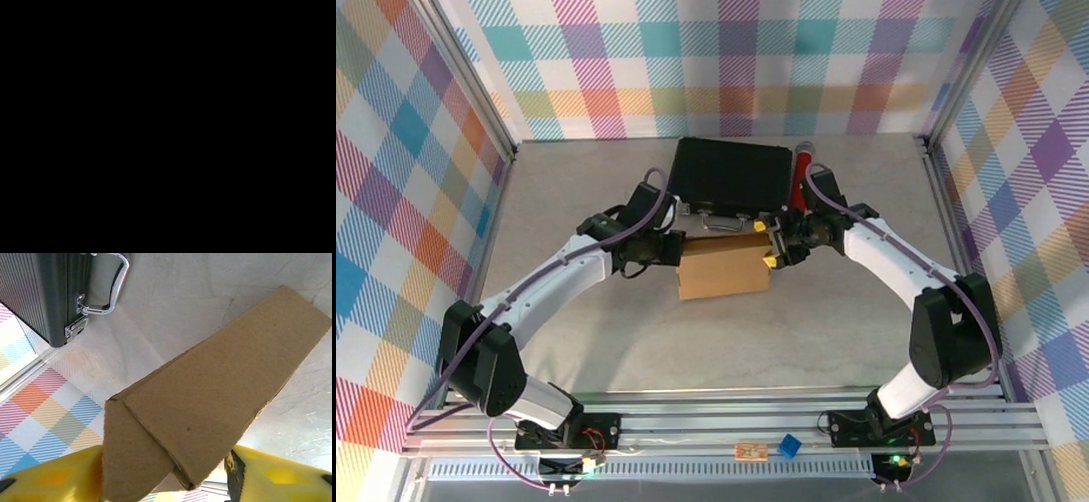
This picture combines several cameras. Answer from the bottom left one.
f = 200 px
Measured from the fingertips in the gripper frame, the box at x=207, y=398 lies 0.7 inches right, 1.0 inches up and 0.3 inches forward.
